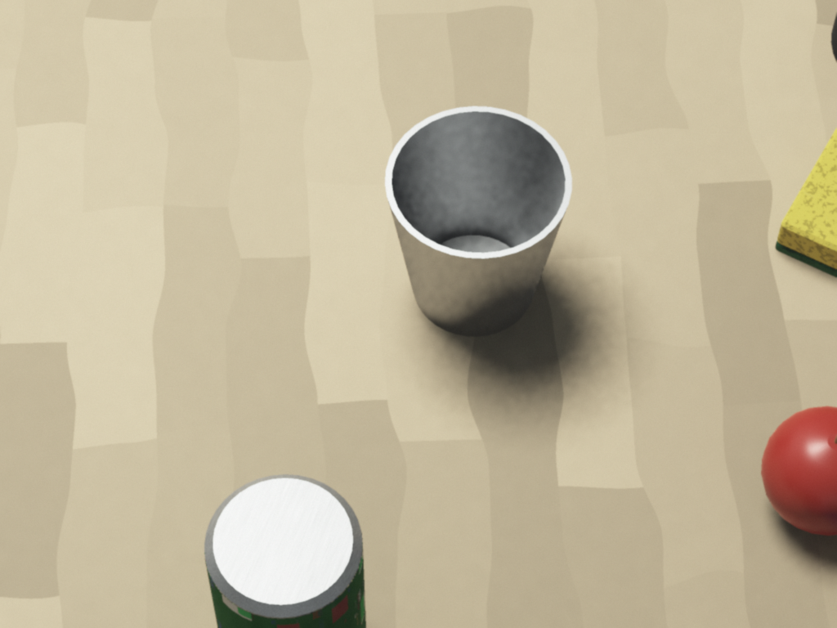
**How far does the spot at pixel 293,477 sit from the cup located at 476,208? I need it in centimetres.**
The vector from the cup located at 476,208 to the spot at pixel 293,477 has a length of 24.3 centimetres.

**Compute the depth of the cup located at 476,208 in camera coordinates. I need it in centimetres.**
In this image, the depth of the cup located at 476,208 is roughly 108.5 centimetres.

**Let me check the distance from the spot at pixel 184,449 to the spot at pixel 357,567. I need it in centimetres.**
The distance of the spot at pixel 184,449 from the spot at pixel 357,567 is about 19.0 centimetres.

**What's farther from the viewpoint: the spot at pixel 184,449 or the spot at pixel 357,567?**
Depth comparison of the spot at pixel 184,449 and the spot at pixel 357,567: the farther is the spot at pixel 184,449.

